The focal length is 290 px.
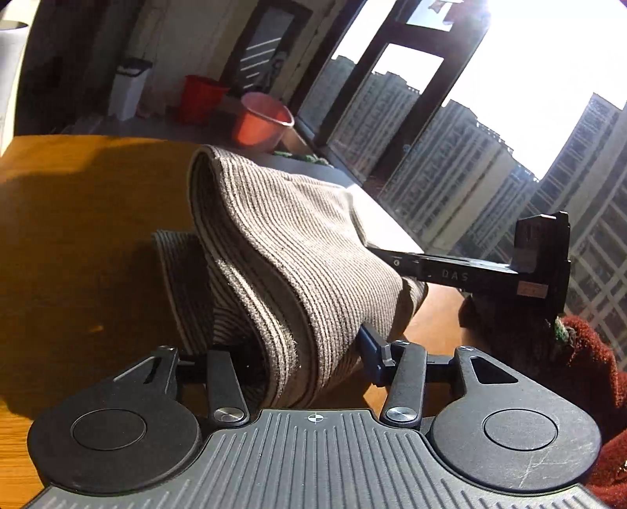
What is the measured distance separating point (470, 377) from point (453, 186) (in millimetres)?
1291

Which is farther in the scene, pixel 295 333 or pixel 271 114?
pixel 271 114

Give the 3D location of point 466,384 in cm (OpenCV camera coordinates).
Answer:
(4.2, 3.5, 6.7)

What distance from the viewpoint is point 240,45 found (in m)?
1.81

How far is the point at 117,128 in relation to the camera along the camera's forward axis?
1.44m

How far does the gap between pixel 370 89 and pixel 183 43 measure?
144.1 cm

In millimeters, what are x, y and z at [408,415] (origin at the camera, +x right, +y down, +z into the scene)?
(23, 39, 61)

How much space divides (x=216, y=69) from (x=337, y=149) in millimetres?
1202

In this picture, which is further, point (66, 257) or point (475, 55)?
point (475, 55)

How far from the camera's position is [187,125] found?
1.85 meters

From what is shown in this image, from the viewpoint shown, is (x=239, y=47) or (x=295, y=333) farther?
(x=239, y=47)

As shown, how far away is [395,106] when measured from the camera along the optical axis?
1.45 m

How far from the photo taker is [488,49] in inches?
36.98

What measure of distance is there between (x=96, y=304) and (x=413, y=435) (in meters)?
0.18

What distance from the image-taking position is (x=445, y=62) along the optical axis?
42.87 inches

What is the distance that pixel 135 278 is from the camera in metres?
0.17

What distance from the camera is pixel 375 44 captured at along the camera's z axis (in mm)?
1517

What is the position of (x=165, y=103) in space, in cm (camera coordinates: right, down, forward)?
(-112.4, -115.9, 179.7)

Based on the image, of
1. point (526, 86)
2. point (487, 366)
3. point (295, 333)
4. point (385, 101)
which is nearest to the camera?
point (487, 366)

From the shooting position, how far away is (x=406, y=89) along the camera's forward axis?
1382mm

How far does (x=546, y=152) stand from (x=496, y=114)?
11.16 inches

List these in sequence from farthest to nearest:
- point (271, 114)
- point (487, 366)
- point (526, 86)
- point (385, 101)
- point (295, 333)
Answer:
point (271, 114)
point (385, 101)
point (526, 86)
point (295, 333)
point (487, 366)

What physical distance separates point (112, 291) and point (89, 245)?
0.135 feet
